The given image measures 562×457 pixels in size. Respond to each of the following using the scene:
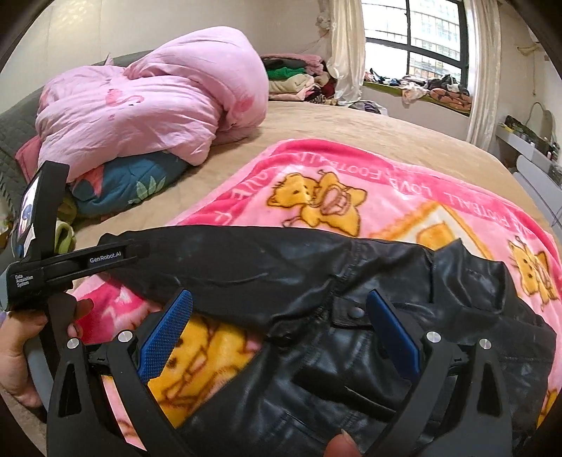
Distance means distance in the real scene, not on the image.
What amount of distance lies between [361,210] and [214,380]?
36.2cm

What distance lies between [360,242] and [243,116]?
1.905ft

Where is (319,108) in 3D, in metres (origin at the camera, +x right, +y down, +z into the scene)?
(0.284, -0.862, 1.331)

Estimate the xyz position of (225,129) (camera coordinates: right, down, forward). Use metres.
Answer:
(-0.185, -0.351, 0.673)

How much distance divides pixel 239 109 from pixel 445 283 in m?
0.69

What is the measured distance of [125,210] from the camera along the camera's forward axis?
451 mm

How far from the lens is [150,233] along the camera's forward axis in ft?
1.04

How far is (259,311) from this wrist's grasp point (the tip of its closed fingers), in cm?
9.4

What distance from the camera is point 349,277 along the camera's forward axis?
0.24 metres

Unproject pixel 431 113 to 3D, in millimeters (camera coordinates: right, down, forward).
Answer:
(1800, -1395, 1787)

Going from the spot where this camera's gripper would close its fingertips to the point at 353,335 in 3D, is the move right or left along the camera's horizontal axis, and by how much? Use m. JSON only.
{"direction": "right", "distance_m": 0.067}

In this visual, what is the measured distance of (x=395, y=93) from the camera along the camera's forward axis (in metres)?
1.90

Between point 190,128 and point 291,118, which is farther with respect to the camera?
point 291,118

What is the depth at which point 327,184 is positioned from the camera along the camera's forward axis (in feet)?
1.48

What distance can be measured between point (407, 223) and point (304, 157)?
1.078 ft

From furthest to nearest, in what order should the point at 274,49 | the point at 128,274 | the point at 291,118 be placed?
the point at 274,49 → the point at 291,118 → the point at 128,274

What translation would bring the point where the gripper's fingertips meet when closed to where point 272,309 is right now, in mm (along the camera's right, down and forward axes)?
(-8, 43, 80)

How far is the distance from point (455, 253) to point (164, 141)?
0.63 metres

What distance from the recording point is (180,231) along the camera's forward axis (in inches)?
12.88

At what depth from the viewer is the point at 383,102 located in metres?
2.04

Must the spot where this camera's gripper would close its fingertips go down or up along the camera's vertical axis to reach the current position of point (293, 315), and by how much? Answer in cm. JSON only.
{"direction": "down", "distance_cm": 4.9}

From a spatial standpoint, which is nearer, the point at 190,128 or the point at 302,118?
the point at 190,128

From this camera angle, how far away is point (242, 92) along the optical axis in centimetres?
56.0

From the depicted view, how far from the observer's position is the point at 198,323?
0.737 feet

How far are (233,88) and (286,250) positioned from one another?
527mm

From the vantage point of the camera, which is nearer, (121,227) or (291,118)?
(121,227)

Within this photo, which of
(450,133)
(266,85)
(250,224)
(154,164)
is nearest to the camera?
(250,224)
